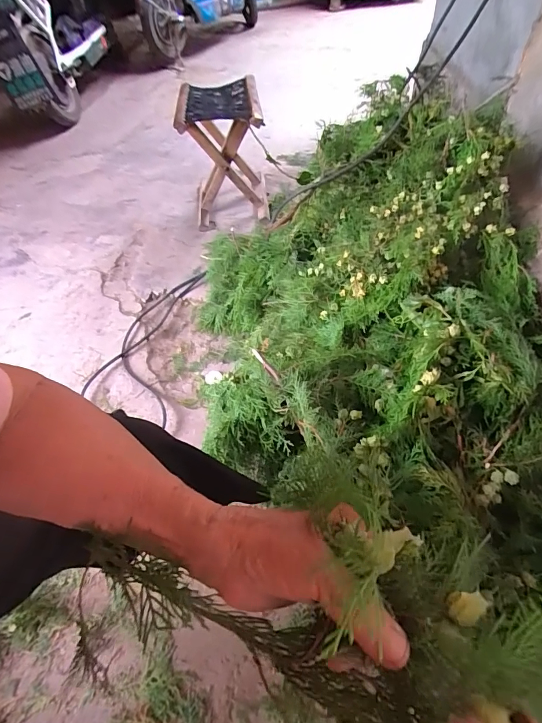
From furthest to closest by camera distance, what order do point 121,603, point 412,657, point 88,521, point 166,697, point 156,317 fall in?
point 156,317 → point 121,603 → point 166,697 → point 88,521 → point 412,657

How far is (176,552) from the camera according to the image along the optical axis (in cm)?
24.0

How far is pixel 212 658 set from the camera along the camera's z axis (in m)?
0.595

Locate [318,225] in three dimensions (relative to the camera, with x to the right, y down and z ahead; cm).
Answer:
(10.9, -31.5, 90.1)

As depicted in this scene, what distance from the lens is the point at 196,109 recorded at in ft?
3.588

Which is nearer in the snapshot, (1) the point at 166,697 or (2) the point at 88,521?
(2) the point at 88,521

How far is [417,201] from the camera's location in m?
0.783

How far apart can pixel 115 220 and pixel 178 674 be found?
1268 millimetres

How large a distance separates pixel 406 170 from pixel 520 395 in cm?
50.5

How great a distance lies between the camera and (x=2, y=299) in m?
1.114

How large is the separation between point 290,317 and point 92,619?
633mm

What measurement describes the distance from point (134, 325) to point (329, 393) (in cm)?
63.7

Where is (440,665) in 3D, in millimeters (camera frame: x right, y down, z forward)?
(81, 145, 186)

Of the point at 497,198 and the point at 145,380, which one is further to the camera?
the point at 145,380

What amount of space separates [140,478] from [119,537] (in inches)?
1.79

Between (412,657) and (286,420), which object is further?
(286,420)

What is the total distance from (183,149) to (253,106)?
405 millimetres

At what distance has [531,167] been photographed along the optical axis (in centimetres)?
84.5

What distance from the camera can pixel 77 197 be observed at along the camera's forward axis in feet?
4.711

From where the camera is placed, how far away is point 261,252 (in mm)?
1021

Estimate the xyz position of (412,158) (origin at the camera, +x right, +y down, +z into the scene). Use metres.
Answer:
(0.291, -0.419, 0.805)

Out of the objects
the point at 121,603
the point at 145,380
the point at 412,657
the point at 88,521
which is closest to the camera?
the point at 412,657

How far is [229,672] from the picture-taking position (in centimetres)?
58.4
